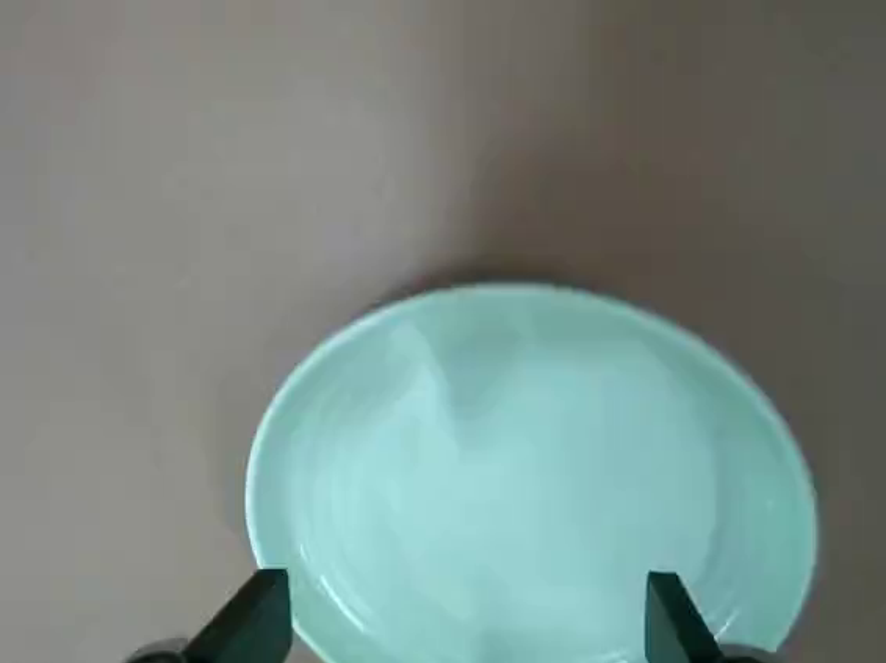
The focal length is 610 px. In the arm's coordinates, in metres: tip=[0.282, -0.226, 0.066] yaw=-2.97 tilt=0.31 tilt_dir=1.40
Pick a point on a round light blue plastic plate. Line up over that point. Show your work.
Round light blue plastic plate: pixel (475, 473)
Spot straight below the gripper: (502, 452)
Error right in the picture ≈ -0.010 m
Error up in the picture ≈ -0.009 m
Picture right, in the arm's axes = (cos(yaw), sin(yaw)) = (cos(-2.97), sin(-2.97)) = (-0.985, -0.171)
Picture up, in the arm's axes = (-sin(yaw), cos(yaw)) = (0.171, -0.985)
Move = error right × picture right + error up × picture up = -0.010 × (-0.985, -0.171) + (-0.009) × (0.171, -0.985) = (0.008, 0.011) m
Target = tip + move = (0.282, -0.226) + (0.008, 0.011) = (0.290, -0.215) m
Length of the move = √(0.008² + 0.011²) = 0.014 m
Lined up before the move (within 0.02 m)? 0.014 < 0.02, so yes
